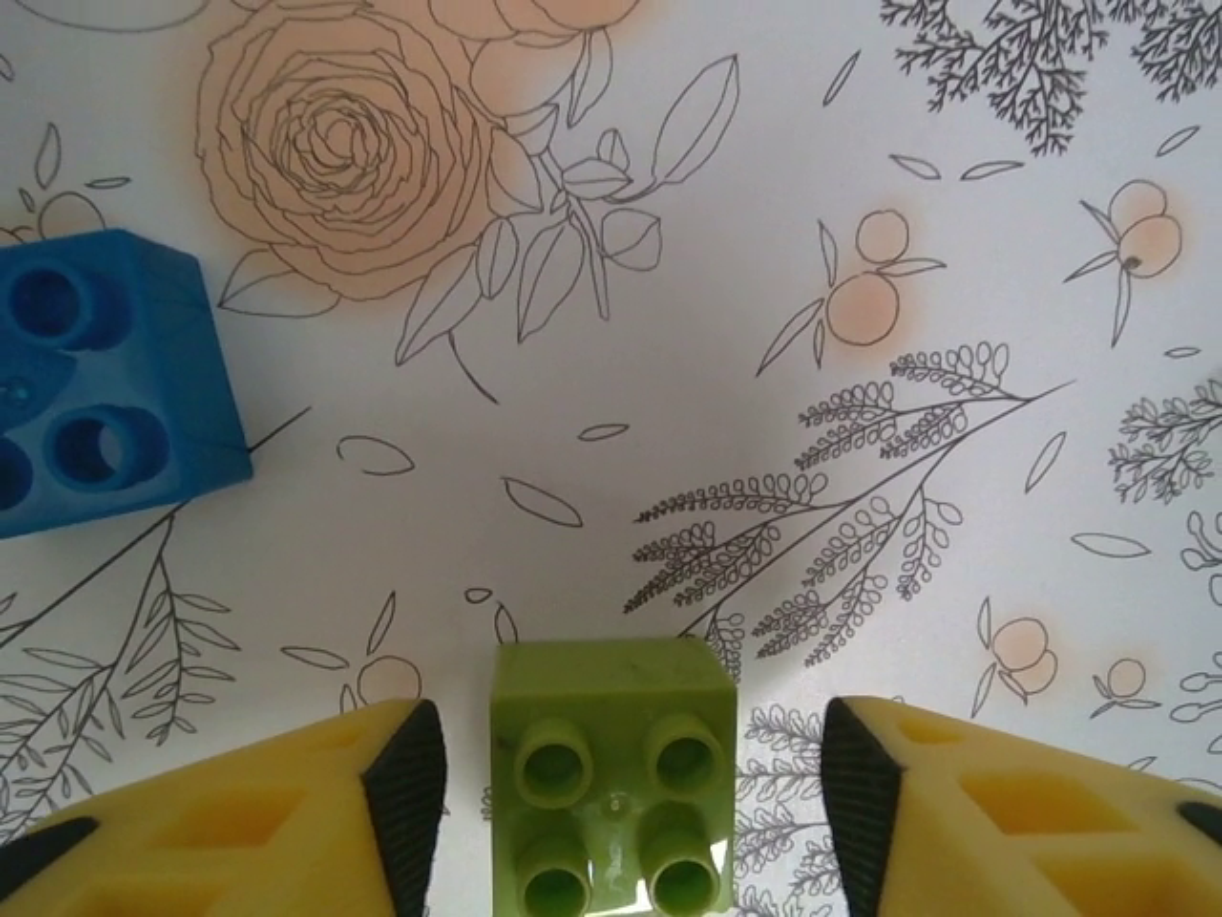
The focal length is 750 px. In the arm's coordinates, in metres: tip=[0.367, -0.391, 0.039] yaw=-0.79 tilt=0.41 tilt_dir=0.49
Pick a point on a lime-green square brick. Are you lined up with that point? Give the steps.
Lime-green square brick: at (613, 734)
Where the gripper would land: (631, 732)
Error right in the picture ≈ -0.002 m
Error up in the picture ≈ -0.001 m
Picture right, in the arm's axes = (cos(yaw), sin(yaw)) = (cos(-0.79), sin(-0.79)) = (0.704, -0.710)
Picture up, in the arm's axes = (-sin(yaw), cos(yaw)) = (0.710, 0.704)
Move = error right × picture right + error up × picture up = -0.002 × (0.704, -0.710) + (-0.001) × (0.710, 0.704) = (-0.002, 0.001) m
Target = tip + move = (0.367, -0.391) + (-0.002, 0.001) = (0.365, -0.390) m
Length of the move = √((-0.002)² + 0.001²) = 0.002 m
Lined up (within 0.02 m)? 0.002 < 0.02, so yes
